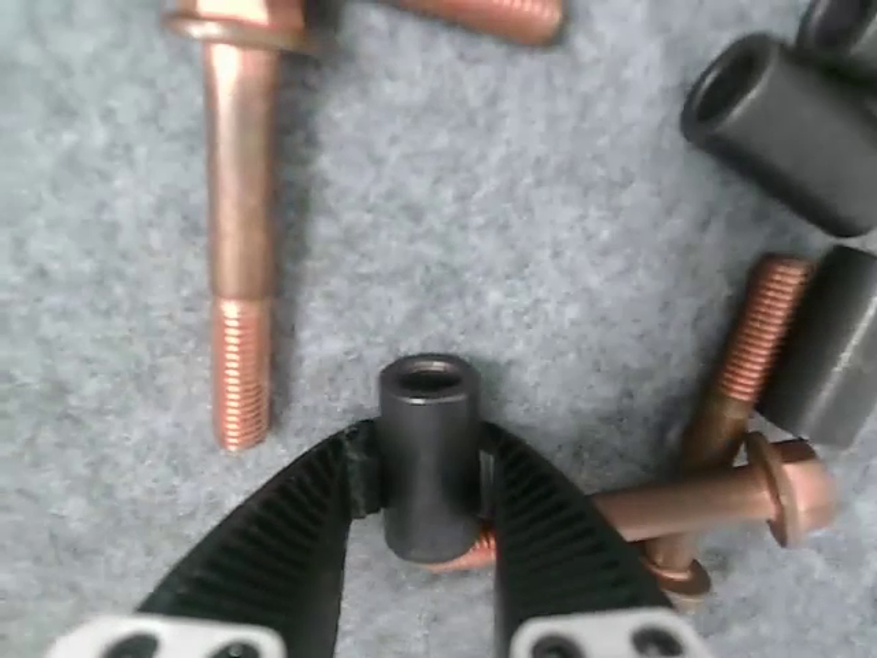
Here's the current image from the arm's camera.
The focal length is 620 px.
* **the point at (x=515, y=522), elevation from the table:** 2.8 cm.
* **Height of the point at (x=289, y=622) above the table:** 4.3 cm.
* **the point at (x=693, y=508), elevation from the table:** 1.8 cm.
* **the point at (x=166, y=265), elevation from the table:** 0.0 cm.
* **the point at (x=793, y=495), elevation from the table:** 2.3 cm.
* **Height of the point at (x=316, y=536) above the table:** 2.9 cm.
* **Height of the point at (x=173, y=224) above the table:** 0.0 cm.
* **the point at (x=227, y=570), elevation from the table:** 3.5 cm.
